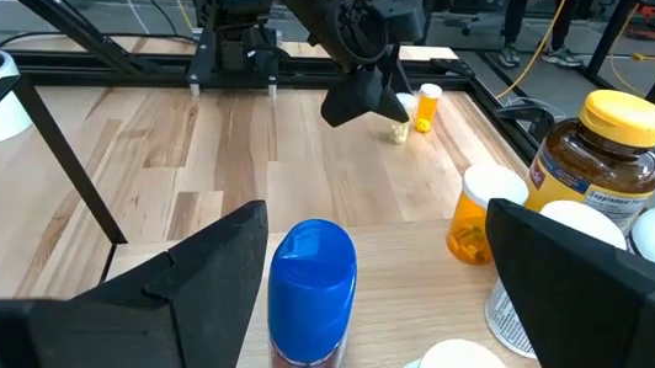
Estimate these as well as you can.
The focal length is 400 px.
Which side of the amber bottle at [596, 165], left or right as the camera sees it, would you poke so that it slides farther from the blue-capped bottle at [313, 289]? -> Left.
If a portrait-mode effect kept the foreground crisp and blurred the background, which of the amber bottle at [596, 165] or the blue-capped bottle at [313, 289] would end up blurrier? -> The amber bottle.
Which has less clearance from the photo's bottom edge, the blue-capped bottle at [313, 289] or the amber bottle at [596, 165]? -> The blue-capped bottle.
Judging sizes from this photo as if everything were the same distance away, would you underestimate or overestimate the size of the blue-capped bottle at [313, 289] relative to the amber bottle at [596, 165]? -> Overestimate.
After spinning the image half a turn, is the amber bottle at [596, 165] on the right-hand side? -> No.
